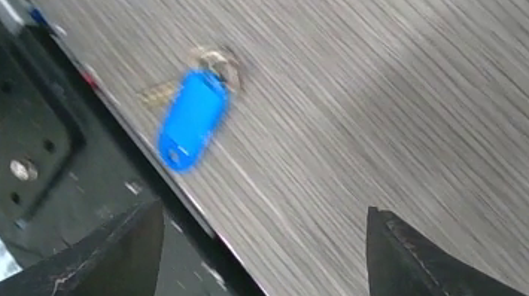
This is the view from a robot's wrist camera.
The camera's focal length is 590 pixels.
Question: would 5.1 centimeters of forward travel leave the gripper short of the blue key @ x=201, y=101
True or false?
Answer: true

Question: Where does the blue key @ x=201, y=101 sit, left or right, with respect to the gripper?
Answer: left

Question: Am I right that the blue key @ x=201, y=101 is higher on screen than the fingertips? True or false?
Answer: true

